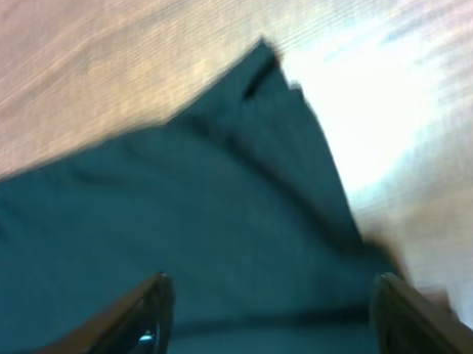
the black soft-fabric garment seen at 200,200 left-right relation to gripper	left
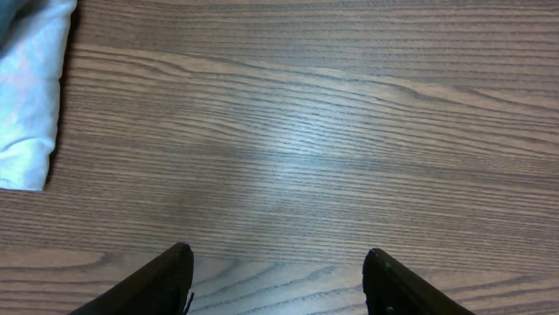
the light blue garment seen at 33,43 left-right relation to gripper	left
